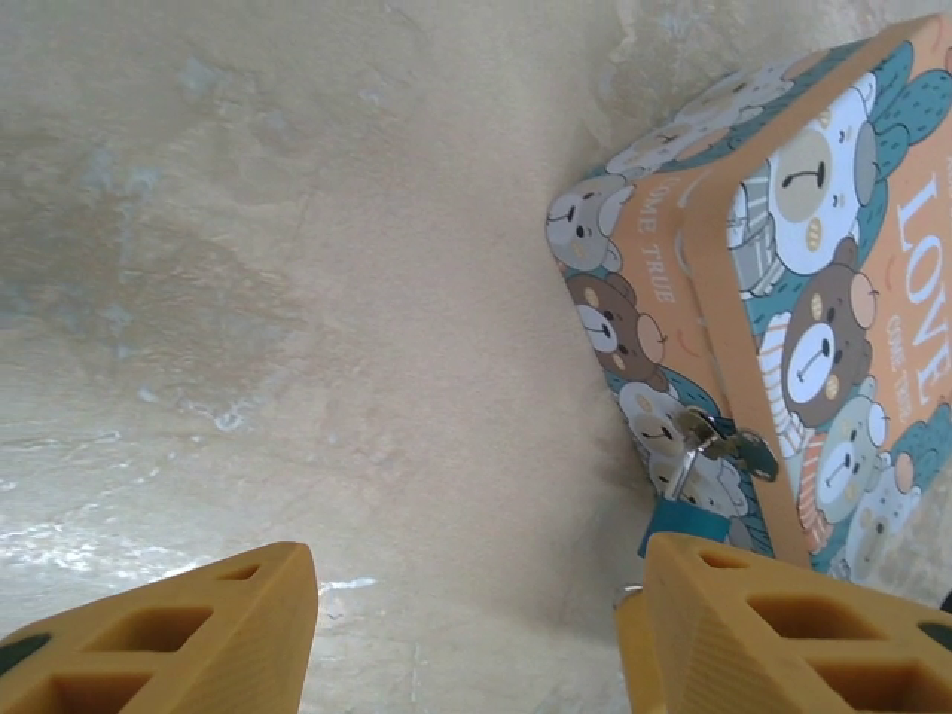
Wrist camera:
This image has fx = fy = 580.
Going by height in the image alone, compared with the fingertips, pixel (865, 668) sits lower.
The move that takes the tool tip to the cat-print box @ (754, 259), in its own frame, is 7.1 cm right, 2.9 cm up and 7.3 cm forward.
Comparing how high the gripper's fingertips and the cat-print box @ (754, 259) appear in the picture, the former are lower.
